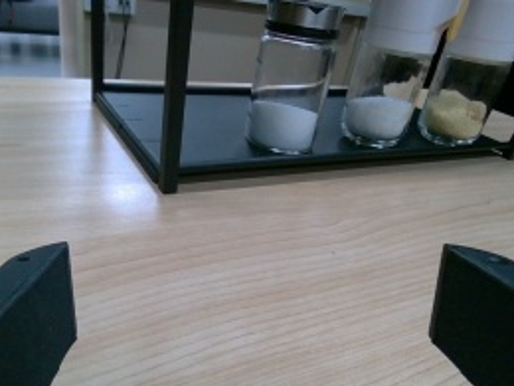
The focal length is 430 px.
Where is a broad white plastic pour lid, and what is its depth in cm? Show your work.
Position in the image: (406, 24)
Opposite edges: (366, 27), (443, 27)
Apparent size = 443 - 366 = 77 px
Actual size ≈ 5.6 cm
Depth = focal length × actual size / apparent size = 430 × 5.6 / 77 = 31.3 cm
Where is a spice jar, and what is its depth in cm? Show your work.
Position in the image: (295, 56)
Opposite edges: (257, 69), (327, 83)
Apparent size = √((327 - 257)² + (83 - 69)²) = 71 px
Actual size ≈ 5.3 cm
Depth = focal length × actual size / apparent size = 430 × 5.3 / 71 = 32.1 cm
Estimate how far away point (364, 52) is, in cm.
35.6
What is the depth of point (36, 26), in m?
2.95
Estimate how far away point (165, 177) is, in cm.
27.3
